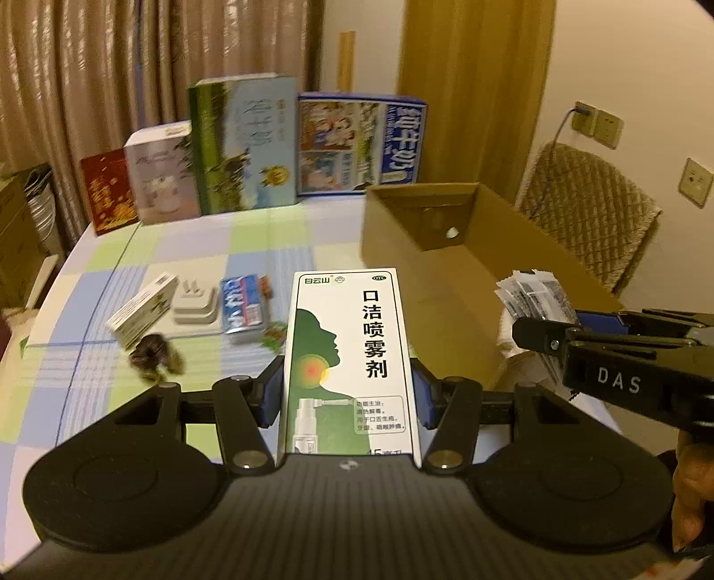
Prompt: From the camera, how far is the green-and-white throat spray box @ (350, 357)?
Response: The green-and-white throat spray box @ (350, 357) is at a depth of 13.2cm.

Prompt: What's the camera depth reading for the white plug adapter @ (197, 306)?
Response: The depth of the white plug adapter @ (197, 306) is 39.9cm.

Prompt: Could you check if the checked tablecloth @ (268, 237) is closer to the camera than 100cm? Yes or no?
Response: Yes.

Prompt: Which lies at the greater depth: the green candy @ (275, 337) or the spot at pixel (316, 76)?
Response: As for the green candy @ (275, 337) and the spot at pixel (316, 76), the farther away is the spot at pixel (316, 76).

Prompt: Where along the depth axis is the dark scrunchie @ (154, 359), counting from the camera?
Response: Relative to the camera, the dark scrunchie @ (154, 359) sits at a depth of 32.9cm.

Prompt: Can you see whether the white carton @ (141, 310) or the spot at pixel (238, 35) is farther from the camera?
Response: As for the white carton @ (141, 310) and the spot at pixel (238, 35), the farther away is the spot at pixel (238, 35).

